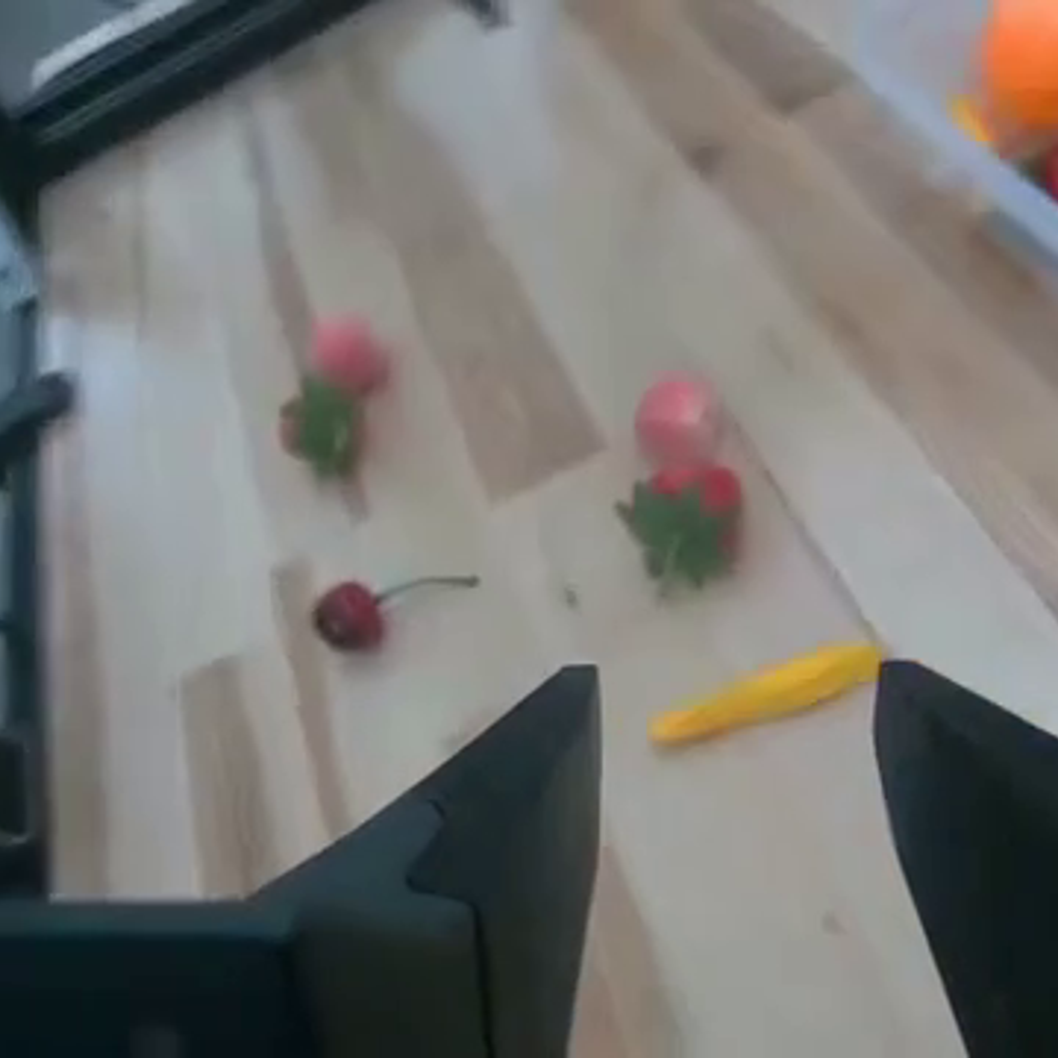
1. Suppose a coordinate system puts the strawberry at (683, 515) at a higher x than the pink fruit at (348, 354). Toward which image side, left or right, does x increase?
Right
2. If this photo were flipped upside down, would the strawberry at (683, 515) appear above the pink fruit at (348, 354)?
Yes
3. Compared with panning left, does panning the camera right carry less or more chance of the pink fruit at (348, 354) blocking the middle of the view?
Less
